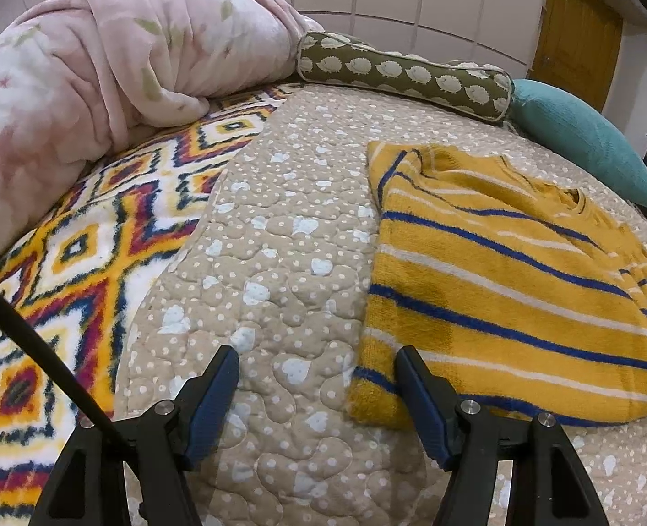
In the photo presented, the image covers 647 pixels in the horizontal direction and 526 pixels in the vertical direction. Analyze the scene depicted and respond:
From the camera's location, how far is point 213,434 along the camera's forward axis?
0.243 feet

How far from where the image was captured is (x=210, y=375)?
0.09m

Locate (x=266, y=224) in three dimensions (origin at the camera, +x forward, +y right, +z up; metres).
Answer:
(0.180, -0.037, 0.025)

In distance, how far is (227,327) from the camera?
130 millimetres

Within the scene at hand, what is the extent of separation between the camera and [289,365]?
120mm

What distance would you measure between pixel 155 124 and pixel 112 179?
109 mm

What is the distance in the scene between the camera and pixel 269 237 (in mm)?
172

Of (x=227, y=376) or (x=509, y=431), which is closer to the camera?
(x=509, y=431)

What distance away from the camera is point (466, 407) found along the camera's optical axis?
7.0 cm

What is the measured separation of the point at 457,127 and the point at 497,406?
0.41 meters

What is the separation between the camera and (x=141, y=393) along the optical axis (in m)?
0.10

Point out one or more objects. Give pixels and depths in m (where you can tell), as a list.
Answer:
- patterned fleece (68, 267)
- beige quilted bedspread (284, 267): 0.158 m
- olive bolster (403, 75): 0.399 m
- yellow sweater (503, 285): 0.119 m
- teal pillow (585, 138)
- pink blanket (90, 70)

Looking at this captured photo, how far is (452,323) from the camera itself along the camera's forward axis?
0.12 metres

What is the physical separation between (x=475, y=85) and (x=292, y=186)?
406 mm

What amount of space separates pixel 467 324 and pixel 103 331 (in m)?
0.19

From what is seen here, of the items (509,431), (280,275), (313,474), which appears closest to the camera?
(509,431)

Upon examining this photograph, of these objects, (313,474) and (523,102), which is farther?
(523,102)

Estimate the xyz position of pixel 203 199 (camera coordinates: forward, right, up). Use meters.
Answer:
(0.197, -0.090, 0.049)
